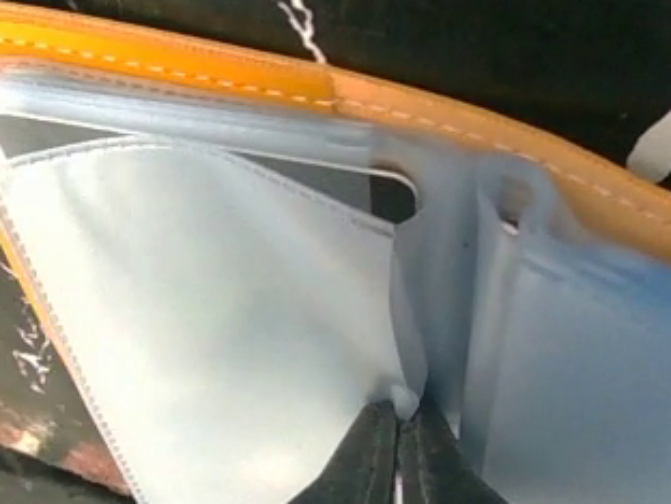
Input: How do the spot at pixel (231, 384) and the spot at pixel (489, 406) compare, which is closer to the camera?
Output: The spot at pixel (489, 406).
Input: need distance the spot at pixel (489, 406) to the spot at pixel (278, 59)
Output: Approximately 5.2 centimeters.
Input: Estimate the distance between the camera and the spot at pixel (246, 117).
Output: Approximately 10.7 centimeters.
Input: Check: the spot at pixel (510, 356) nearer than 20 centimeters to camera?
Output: Yes.
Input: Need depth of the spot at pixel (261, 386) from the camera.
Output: Approximately 14.2 centimeters.
